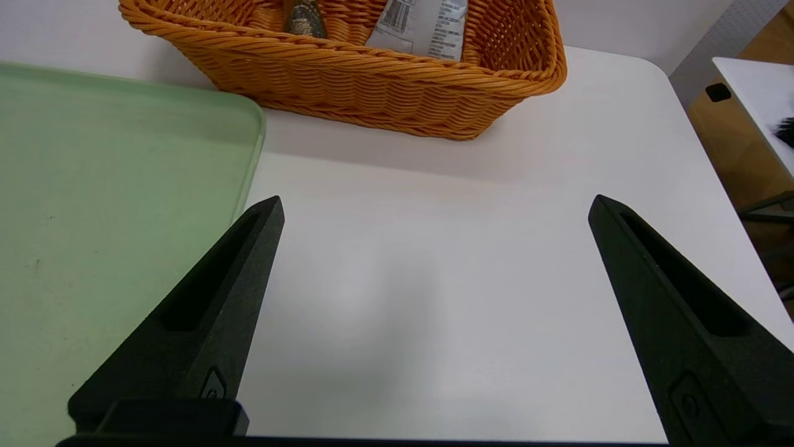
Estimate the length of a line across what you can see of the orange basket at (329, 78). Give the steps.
Physical span ≈ 26.2 cm
Edges: (200, 69), (566, 69)
Span in the image = 566 − 200 = 366 px
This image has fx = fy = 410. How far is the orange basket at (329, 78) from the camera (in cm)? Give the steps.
Depth = focal length × physical span / span in the image = 410 × 26.2 / 366 = 29.3 cm
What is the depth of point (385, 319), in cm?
25.0
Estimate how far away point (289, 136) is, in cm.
32.6
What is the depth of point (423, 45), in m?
0.32
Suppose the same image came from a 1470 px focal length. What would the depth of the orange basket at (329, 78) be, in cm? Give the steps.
Depth = focal length × physical span / span in the image = 1470 × 26.2 / 366 = 105.2 cm
